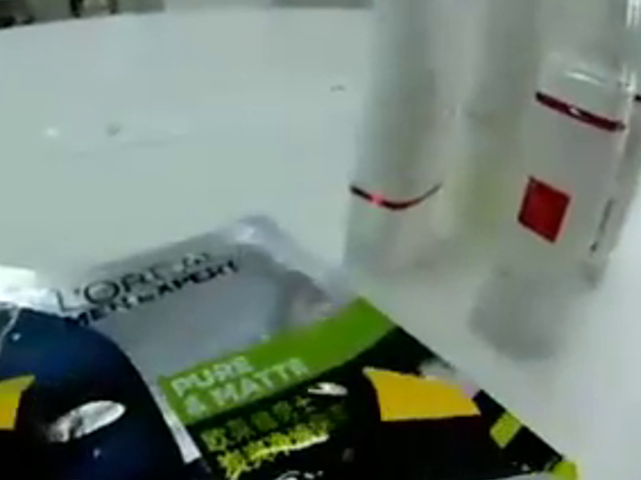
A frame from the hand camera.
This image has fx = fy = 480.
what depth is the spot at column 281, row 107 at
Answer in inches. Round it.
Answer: 15 in
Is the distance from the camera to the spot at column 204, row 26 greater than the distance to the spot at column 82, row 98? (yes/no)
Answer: yes
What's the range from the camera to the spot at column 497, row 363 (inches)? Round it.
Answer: 6 in
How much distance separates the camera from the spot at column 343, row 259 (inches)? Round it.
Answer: 8 in
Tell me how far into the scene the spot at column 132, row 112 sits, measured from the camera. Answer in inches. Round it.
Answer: 13 in
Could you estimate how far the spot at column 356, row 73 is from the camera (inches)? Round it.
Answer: 20 in
